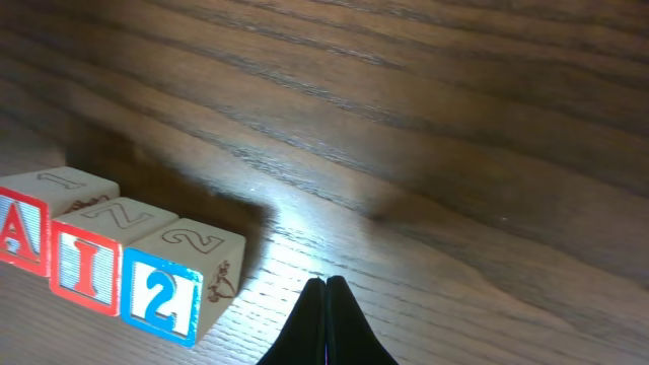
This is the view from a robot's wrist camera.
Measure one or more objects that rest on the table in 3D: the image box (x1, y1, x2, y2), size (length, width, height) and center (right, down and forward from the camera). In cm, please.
1. wooden alphabet block: [121, 219, 245, 347], [3.0, 3.0, 3.1], [-4.8, 3.3, 12.0] cm

